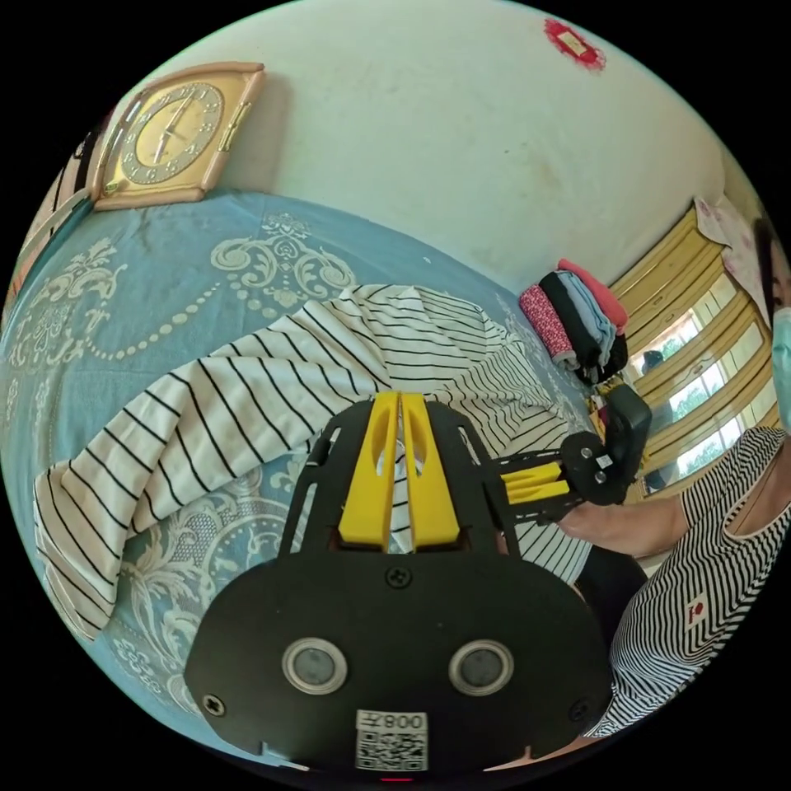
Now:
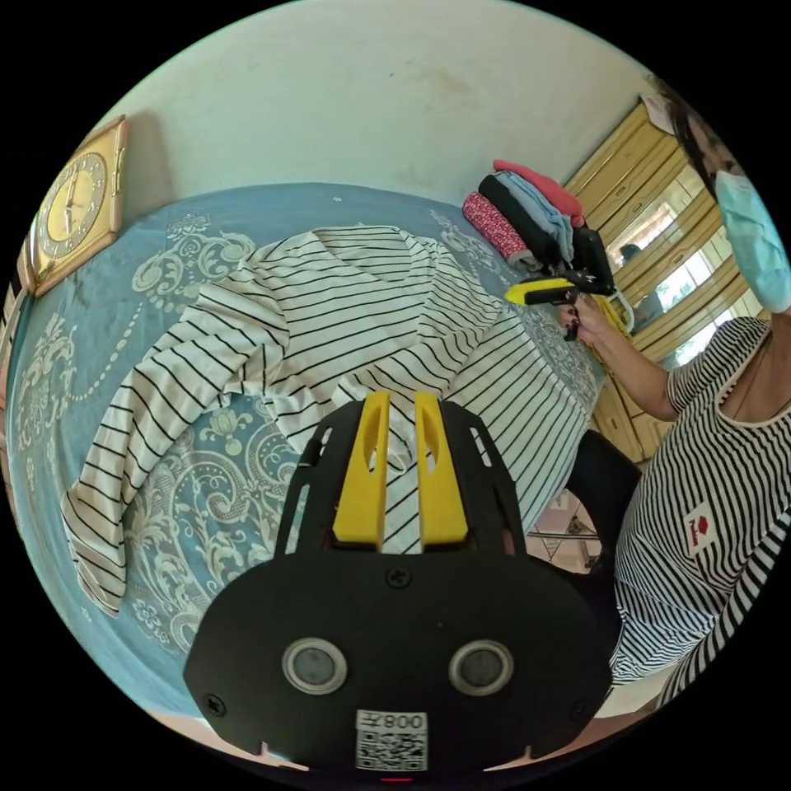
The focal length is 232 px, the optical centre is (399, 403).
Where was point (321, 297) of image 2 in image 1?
[419, 359]
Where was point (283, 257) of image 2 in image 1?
[386, 303]
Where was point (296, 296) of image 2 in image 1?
[396, 350]
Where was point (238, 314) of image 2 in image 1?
[343, 350]
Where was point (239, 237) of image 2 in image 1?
[340, 263]
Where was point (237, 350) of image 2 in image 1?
[338, 391]
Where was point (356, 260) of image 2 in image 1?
[447, 331]
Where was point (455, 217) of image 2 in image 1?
[513, 306]
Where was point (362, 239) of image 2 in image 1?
[451, 310]
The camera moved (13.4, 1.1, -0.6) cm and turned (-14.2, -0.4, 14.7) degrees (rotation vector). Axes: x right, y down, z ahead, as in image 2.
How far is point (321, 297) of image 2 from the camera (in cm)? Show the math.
In image 1: (419, 359)
Lens distortion: too large to triangulate
Estimated depth ≈ 35.2 cm
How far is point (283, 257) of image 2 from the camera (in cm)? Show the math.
In image 1: (386, 303)
Lens distortion: too large to triangulate
Estimated depth ≈ 34.7 cm
